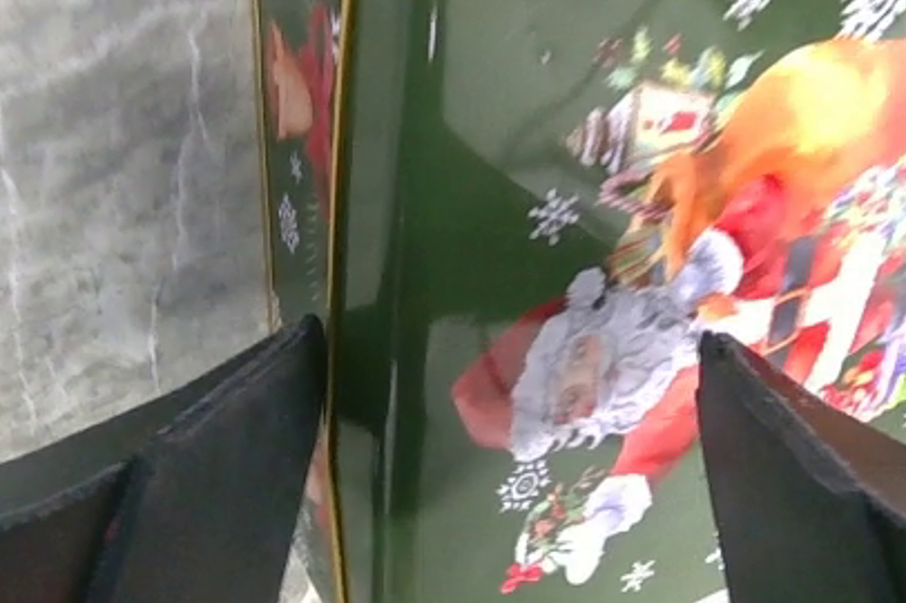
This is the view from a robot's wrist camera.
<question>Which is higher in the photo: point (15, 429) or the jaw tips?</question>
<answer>In the photo, the jaw tips appear higher than point (15, 429).</answer>
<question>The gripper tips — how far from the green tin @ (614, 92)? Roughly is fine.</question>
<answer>It measures 47 mm.</answer>
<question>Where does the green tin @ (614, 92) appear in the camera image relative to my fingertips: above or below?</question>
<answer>The green tin @ (614, 92) appears above the fingertips in the camera image.</answer>
